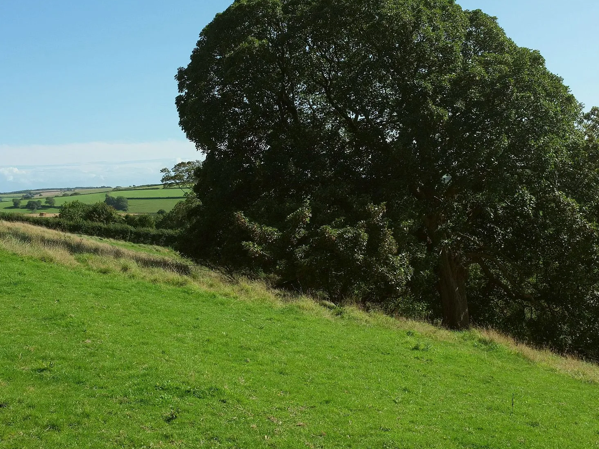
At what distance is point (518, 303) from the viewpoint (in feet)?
87.7

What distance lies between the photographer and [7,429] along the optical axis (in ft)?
21.8

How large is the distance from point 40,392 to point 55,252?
1252 cm

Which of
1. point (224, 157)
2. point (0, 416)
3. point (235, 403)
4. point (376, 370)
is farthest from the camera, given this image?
point (224, 157)

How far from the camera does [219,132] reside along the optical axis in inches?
907

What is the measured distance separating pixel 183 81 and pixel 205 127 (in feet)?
20.0

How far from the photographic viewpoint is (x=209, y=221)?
24699 mm

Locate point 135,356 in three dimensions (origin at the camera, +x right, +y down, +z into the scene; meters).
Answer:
(-3.57, 2.87, 9.98)

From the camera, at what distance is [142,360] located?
9793 mm

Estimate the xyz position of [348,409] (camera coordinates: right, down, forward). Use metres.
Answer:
(0.93, 3.53, 9.00)

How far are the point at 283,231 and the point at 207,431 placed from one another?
12704mm

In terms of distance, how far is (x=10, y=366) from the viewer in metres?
8.67

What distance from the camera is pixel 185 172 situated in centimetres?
5333

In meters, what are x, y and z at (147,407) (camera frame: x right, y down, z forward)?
(-2.60, 3.13, 7.86)

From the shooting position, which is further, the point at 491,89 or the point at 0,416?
the point at 491,89

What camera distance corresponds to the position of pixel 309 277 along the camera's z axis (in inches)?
783

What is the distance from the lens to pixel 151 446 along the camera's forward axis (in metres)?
6.75

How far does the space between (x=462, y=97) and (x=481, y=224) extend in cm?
754

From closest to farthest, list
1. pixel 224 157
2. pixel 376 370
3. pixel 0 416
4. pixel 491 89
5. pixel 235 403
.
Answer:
pixel 0 416 → pixel 235 403 → pixel 376 370 → pixel 491 89 → pixel 224 157

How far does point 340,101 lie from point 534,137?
846 cm

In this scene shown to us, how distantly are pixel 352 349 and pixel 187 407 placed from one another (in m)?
6.05

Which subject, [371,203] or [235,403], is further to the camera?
[371,203]

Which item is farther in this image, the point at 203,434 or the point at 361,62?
the point at 361,62
